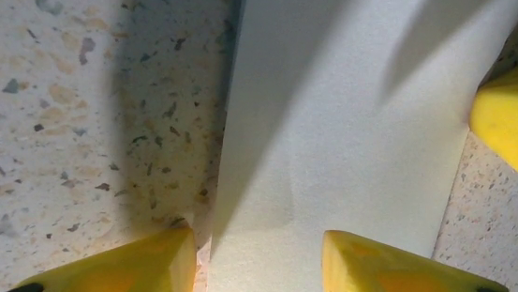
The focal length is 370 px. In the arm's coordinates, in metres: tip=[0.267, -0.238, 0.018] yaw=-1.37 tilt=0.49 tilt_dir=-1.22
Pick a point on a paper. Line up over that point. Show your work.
Paper: pixel (385, 2)
Where the gripper would land: (244, 231)
Offset right in the image ≈ 0.039 m
Offset up in the image ≈ 0.058 m
Image right, in the arm's axes = (cos(yaw), sin(yaw)) = (cos(-1.37), sin(-1.37)) = (0.199, -0.980)
Image up, in the arm's axes = (-sin(yaw), cos(yaw)) = (0.980, 0.199)
Move = offset right × image right + offset up × image up = 0.039 × (0.199, -0.980) + 0.058 × (0.980, 0.199) = (0.065, -0.027) m
Target = tip + move = (0.267, -0.238) + (0.065, -0.027) = (0.332, -0.265) m
Length of the move = √(0.065² + (-0.027)²) = 0.070 m
Lined up already (within 0.02 m)? 0.070 ≥ 0.02, so no
